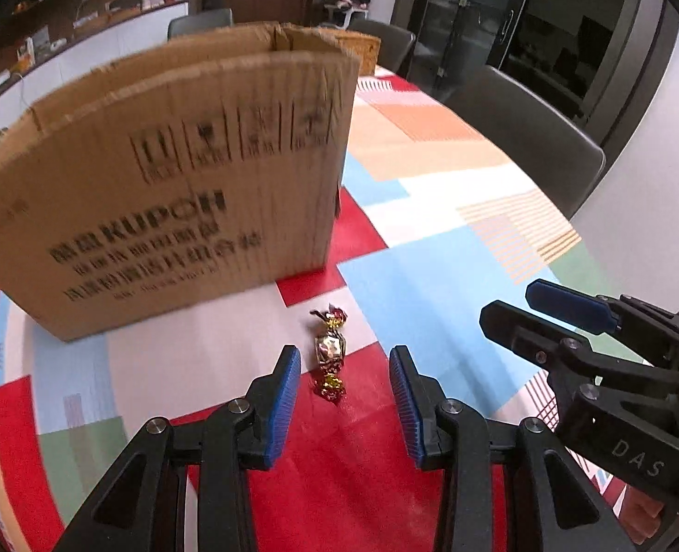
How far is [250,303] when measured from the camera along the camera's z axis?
193 millimetres

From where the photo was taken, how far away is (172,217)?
0.12 meters

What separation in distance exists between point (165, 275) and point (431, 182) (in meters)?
0.28

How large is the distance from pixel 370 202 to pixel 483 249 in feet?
0.39

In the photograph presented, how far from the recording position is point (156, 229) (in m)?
0.12

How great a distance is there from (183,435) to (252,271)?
12.3 cm

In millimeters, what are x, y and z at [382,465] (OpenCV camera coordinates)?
(25, 115, 144)

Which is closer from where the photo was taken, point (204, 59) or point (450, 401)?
point (450, 401)

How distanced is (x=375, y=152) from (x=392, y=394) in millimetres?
268

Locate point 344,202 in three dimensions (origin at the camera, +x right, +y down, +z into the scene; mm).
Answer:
(5, -69, 260)

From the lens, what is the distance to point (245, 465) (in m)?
0.06

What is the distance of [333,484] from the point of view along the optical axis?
135 millimetres

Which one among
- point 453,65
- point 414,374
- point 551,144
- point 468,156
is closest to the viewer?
point 414,374

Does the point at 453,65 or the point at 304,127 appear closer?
the point at 304,127

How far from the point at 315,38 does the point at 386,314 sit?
0.618ft

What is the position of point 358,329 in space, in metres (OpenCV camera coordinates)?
(0.013, 0.037, 0.193)

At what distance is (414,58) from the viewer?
1450 millimetres

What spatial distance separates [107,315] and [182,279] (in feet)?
0.23

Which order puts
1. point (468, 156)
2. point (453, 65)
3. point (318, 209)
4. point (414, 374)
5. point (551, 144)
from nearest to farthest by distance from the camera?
point (414, 374)
point (318, 209)
point (468, 156)
point (551, 144)
point (453, 65)

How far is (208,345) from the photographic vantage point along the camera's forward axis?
17.2 centimetres

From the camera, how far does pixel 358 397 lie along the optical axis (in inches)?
6.56

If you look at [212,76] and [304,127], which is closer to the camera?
[212,76]

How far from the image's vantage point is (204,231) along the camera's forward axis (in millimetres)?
132
